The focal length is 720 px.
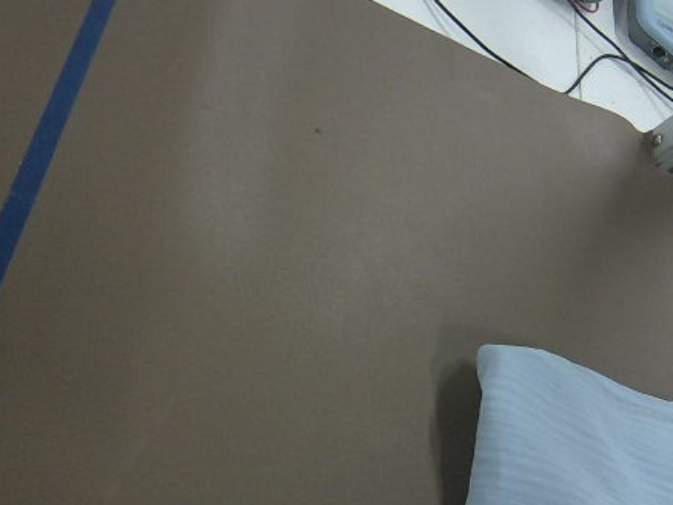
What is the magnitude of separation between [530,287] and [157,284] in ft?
0.688

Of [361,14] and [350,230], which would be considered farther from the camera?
[361,14]

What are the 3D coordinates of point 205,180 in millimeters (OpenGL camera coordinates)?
(-62, 34, -343)

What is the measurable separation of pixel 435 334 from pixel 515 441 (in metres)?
0.068

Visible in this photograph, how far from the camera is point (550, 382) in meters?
0.353

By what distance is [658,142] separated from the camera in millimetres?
502

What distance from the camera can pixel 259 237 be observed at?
0.342m

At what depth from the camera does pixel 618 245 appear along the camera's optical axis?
453 millimetres

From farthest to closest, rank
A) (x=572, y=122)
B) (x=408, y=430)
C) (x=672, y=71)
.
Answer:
(x=672, y=71), (x=572, y=122), (x=408, y=430)

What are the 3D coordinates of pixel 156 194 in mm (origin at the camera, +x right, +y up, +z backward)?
(-81, 26, -329)

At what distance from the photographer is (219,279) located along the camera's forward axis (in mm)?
323

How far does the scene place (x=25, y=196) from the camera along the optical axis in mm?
302

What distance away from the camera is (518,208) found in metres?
0.428

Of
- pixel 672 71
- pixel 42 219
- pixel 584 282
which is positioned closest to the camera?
pixel 42 219

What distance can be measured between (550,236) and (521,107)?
0.314 ft

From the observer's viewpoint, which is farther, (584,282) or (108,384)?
(584,282)

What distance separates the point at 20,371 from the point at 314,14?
0.857 feet

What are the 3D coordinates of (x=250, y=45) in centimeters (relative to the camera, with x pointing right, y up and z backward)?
(-4.6, 11.1, -39.3)

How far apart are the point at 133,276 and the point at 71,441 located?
0.073 m

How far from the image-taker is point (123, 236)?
0.313m

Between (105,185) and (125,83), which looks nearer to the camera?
(105,185)

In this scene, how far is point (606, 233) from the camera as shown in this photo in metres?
0.453

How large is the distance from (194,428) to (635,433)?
0.244 metres
